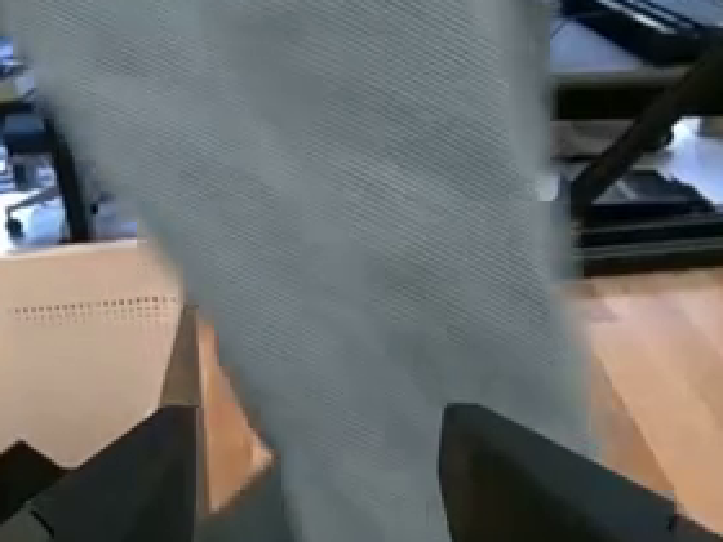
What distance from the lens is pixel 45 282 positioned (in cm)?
38.1

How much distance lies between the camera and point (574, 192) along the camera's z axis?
778mm

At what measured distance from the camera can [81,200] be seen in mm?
2354

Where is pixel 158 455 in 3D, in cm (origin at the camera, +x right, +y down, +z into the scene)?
(-2.1, 1.9, 8.5)

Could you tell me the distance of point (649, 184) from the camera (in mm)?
903

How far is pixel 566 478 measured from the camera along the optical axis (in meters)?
0.083

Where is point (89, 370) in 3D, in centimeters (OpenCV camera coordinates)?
(-13.6, 4.9, 39.9)

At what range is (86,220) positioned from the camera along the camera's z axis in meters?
2.407

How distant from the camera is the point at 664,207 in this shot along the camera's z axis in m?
0.862

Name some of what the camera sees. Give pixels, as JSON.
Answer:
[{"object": "grey-blue cloth", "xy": [295, 166]}]

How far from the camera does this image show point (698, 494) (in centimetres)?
53.9
